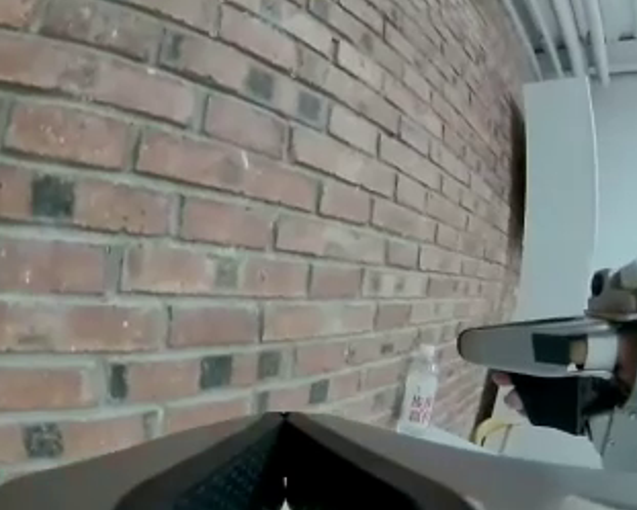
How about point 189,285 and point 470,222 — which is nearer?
point 189,285

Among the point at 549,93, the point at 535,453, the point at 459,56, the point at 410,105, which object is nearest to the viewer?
the point at 410,105

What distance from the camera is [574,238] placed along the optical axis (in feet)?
3.081

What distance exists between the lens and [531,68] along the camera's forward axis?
5.179 feet

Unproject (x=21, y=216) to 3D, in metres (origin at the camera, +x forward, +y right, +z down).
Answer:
(0.198, -0.254, -0.037)

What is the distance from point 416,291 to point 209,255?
1.520 feet

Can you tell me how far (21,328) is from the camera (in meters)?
0.200

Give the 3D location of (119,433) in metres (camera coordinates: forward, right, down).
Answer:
(0.261, -0.209, 0.190)

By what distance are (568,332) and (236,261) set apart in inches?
12.44

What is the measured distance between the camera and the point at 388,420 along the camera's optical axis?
2.034 feet

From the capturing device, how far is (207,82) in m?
0.309

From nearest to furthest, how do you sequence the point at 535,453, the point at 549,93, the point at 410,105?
the point at 410,105, the point at 535,453, the point at 549,93

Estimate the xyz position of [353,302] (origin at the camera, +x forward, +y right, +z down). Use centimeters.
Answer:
(50.1, 5.7, 7.7)

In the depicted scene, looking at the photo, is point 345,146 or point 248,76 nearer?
point 248,76

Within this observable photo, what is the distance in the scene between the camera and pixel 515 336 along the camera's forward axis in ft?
0.597

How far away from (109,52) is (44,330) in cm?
27.5

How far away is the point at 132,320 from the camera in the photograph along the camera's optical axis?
272mm

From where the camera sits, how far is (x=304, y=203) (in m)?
0.414

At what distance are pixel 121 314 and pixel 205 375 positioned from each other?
123 millimetres

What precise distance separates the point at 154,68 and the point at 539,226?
1254 millimetres

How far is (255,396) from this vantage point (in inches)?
14.91

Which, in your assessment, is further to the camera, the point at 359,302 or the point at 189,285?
the point at 359,302

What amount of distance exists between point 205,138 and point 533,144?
1251 mm
